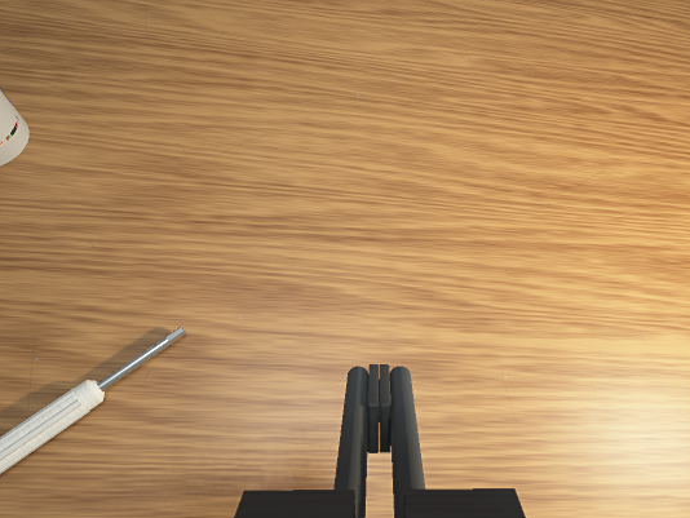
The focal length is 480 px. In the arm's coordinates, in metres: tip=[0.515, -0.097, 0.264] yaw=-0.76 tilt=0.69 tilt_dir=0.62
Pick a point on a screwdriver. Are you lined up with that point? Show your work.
Screwdriver: pixel (44, 425)
Where the gripper would land if lowered straight down: (326, 437)
Error right in the picture ≈ -0.146 m
Error up in the picture ≈ 0.004 m
Picture right, in the arm's axes = (cos(yaw), sin(yaw)) = (cos(-0.76), sin(-0.76)) = (0.725, -0.689)
Picture up, in the arm's axes = (-sin(yaw), cos(yaw)) = (0.689, 0.725)
Move = error right × picture right + error up × picture up = -0.146 × (0.725, -0.689) + 0.004 × (0.689, 0.725) = (-0.103, 0.103) m
Goal = tip + move = (0.515, -0.097) + (-0.103, 0.103) = (0.412, 0.006) m
Distance to move = √((-0.103)² + 0.103²) = 0.146 m
Lined up (within 0.02 m)? 0.146 ≥ 0.02, so no
